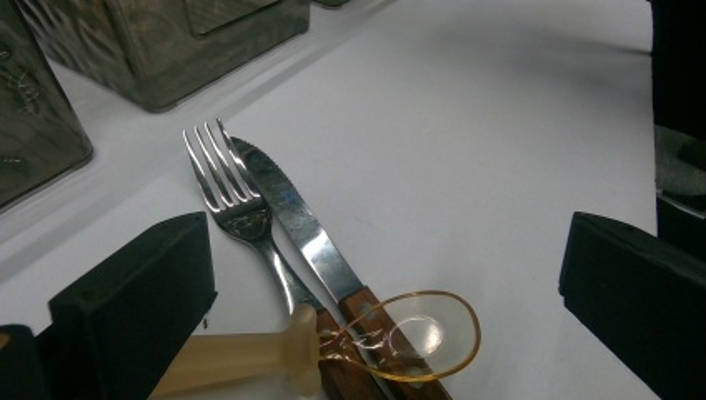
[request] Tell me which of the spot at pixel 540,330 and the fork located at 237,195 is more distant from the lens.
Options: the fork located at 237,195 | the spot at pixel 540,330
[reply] the fork located at 237,195
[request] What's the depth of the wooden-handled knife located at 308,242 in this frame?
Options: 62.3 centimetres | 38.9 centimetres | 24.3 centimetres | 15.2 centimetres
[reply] 15.2 centimetres
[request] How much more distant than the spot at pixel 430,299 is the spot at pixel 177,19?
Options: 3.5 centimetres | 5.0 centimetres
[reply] 3.5 centimetres
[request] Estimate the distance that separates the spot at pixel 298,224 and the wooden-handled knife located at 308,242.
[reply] 1.1 centimetres
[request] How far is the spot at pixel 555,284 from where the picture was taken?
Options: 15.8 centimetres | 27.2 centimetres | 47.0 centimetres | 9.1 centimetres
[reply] 15.8 centimetres
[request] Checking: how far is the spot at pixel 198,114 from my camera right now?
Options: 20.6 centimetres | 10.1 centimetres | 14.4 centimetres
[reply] 20.6 centimetres
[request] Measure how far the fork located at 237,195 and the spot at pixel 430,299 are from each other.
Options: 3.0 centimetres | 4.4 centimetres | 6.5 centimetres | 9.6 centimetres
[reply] 9.6 centimetres
